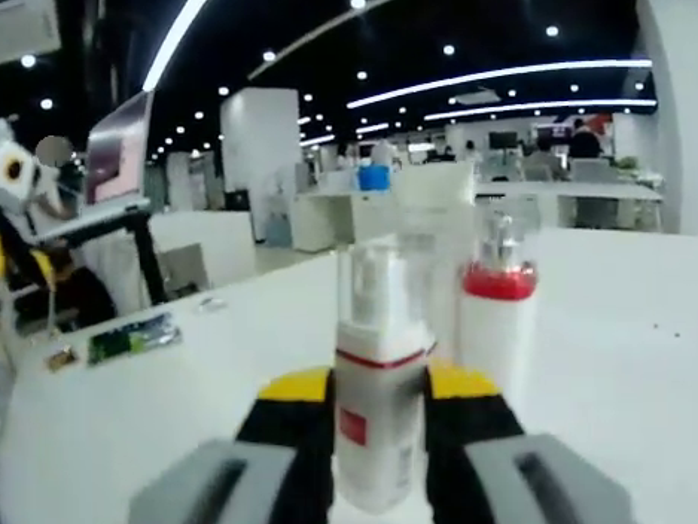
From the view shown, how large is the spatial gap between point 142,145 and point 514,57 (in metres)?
4.956

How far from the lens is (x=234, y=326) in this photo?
40.9 centimetres

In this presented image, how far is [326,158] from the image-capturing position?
5094 mm

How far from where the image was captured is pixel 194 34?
256.9 centimetres

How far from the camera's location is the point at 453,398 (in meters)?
0.086

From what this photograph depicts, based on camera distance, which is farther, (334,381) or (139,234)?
(139,234)

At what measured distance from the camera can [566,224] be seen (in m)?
2.042

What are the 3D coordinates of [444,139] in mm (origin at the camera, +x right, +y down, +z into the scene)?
(1697, -2199, 5105)

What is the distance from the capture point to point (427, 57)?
12.552 ft

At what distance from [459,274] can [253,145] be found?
4679 mm

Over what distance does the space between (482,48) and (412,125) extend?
6.945ft

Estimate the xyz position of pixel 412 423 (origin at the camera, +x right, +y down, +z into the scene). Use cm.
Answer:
(2.3, 6.2, 10.6)

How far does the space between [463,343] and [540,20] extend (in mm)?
4152

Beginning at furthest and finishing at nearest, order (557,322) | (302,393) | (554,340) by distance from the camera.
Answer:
(557,322) > (554,340) > (302,393)

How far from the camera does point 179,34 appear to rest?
204.1cm

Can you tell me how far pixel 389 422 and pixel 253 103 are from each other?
4.966 metres

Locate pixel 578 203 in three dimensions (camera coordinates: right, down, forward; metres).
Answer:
(2.115, -0.500, 2.282)

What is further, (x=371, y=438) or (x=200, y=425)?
(x=200, y=425)

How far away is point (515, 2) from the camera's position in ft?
6.814

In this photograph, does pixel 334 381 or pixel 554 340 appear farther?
pixel 554 340

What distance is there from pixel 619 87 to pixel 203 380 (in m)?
6.975

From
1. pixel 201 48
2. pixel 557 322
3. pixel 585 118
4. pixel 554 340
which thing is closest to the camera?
pixel 554 340

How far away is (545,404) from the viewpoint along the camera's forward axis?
192 millimetres
